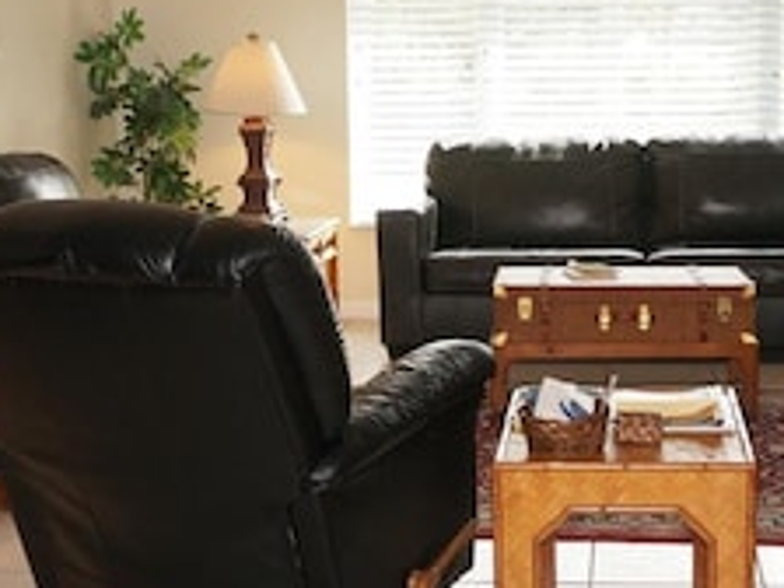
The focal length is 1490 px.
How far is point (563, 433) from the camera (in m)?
3.053
